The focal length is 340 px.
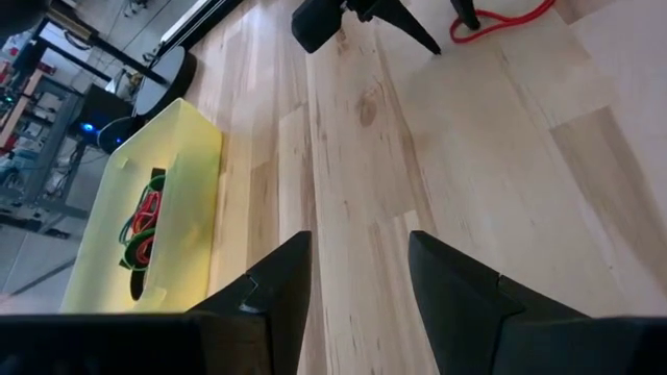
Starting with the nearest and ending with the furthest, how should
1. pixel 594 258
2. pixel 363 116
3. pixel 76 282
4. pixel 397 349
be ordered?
pixel 594 258 → pixel 397 349 → pixel 363 116 → pixel 76 282

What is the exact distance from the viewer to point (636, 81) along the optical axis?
189 mm

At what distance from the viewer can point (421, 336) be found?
0.675 ft

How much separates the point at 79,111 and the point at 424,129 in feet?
12.073

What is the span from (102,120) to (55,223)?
3.580 feet

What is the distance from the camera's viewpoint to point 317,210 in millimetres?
298

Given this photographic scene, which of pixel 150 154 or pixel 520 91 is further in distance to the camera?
pixel 150 154

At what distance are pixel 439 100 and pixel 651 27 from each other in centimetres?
12.6

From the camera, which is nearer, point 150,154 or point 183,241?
point 183,241

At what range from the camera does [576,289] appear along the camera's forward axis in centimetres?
17.0

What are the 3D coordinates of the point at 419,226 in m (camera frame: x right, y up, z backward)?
(0.058, -0.025, -0.235)

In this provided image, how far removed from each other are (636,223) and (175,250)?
350mm

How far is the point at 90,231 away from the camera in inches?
17.57

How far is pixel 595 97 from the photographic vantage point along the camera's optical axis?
198 mm

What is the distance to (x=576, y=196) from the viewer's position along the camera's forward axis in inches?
7.29

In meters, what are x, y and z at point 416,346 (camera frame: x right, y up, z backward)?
(0.049, -0.095, -0.205)

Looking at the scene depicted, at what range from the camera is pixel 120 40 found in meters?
4.155

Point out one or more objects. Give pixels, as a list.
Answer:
- band (500, 21)
